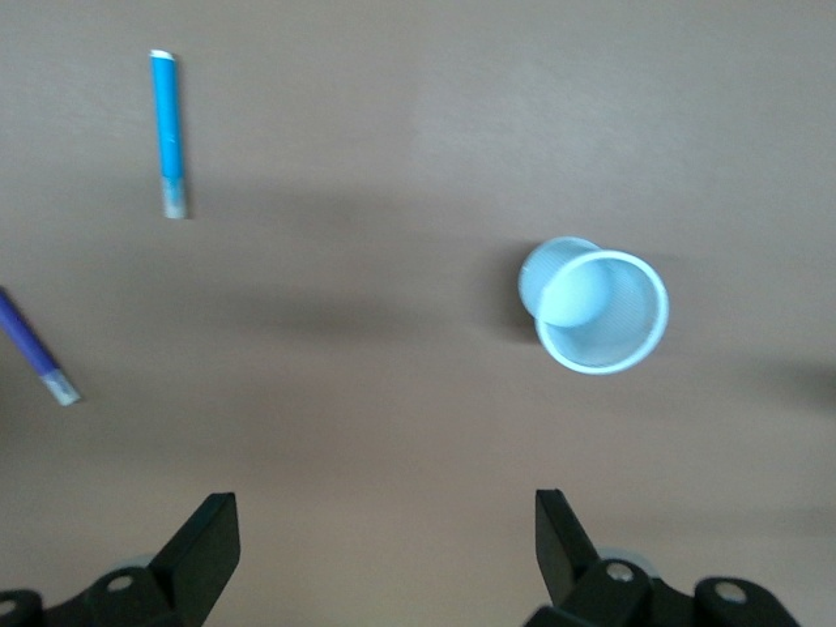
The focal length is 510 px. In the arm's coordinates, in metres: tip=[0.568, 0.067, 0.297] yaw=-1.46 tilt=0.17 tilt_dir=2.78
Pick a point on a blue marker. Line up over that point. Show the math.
Blue marker: at (163, 65)
Where the gripper would land: (431, 292)
Error right in the image: about -0.210 m
Error up in the image: about 0.189 m
Image right, in the arm's axes = (cos(yaw), sin(yaw)) = (cos(-1.46), sin(-1.46)) = (0.111, -0.994)
Image up, in the arm's axes = (-sin(yaw), cos(yaw)) = (0.994, 0.111)
Move = error right * image right + error up * image up = -0.210 * (0.111, -0.994) + 0.189 * (0.994, 0.111) = (0.165, 0.230) m
New position = tip + move = (0.568, 0.067) + (0.165, 0.230) = (0.733, 0.297) m
Distance to move = sqrt(0.165^2 + 0.230^2) = 0.283 m
Lined up already (within 0.02 m)? 0.283 >= 0.02, so no
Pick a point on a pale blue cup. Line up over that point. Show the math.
Pale blue cup: at (596, 301)
Where the gripper would land: (431, 292)
Error right in the image: about 0.144 m
Error up in the image: about -0.007 m
Image right, in the arm's axes = (cos(yaw), sin(yaw)) = (cos(-1.46), sin(-1.46)) = (0.111, -0.994)
Image up, in the arm's axes = (-sin(yaw), cos(yaw)) = (0.994, 0.111)
Move = error right * image right + error up * image up = 0.144 * (0.111, -0.994) + (-0.007) * (0.994, 0.111) = (0.009, -0.144) m
New position = tip + move = (0.568, 0.067) + (0.009, -0.144) = (0.577, -0.077) m
Distance to move = sqrt(0.009^2 + (-0.144)^2) = 0.144 m
Lined up already (within 0.02 m)? 0.144 >= 0.02, so no
